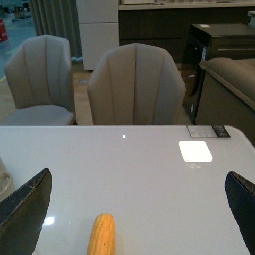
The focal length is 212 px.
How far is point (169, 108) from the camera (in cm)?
104.7
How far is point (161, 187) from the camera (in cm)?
55.1
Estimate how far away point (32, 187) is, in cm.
8.3
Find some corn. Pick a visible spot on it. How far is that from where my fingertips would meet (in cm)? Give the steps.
Where the fingertips would meet: at (137, 177), depth ≈ 10.0 cm
Corn: at (102, 233), depth ≈ 37.4 cm
Ahead = object depth - fingertip depth = 37.4 - 10.0 = 27.4 cm
Right of the fingertips ≈ -4.1 cm
Down from the fingertips ≈ 16.2 cm
Total distance = √(ahead² + right² + down²) = √(27.4² + (-4.1)² + 16.2²) = 32.1 cm
